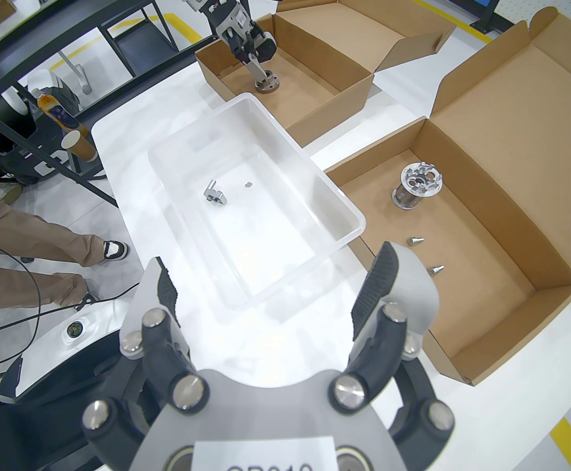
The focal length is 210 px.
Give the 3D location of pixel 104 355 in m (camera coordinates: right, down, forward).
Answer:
(-0.543, 0.376, 0.634)

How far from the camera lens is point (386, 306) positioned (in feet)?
0.252

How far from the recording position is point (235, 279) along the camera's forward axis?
0.346 m

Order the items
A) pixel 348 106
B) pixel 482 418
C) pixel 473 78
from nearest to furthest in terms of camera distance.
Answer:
pixel 482 418 → pixel 473 78 → pixel 348 106

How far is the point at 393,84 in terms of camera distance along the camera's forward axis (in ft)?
4.208

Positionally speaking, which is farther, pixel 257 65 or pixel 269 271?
pixel 257 65

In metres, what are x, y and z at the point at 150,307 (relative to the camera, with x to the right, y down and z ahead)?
(-0.052, 0.030, 0.085)

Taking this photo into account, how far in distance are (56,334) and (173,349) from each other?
83.9 centimetres

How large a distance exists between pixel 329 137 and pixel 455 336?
387 mm

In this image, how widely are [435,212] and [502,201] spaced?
87 millimetres

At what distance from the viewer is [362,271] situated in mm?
331

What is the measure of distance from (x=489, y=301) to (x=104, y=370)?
966 millimetres

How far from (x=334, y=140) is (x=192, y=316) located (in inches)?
15.90

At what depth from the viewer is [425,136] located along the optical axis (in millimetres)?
345

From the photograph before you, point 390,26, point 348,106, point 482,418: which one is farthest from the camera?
point 390,26

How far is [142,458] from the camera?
46 mm

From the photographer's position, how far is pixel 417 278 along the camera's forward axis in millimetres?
82

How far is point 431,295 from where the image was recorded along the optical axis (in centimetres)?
7.9

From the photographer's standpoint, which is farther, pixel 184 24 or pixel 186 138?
pixel 184 24

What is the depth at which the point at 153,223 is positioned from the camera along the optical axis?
0.395 m

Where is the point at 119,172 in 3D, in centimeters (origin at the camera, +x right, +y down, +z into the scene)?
(-34.4, -12.9, 44.4)

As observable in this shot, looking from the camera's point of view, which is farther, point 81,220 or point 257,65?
point 81,220

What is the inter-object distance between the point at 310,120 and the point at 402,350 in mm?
384
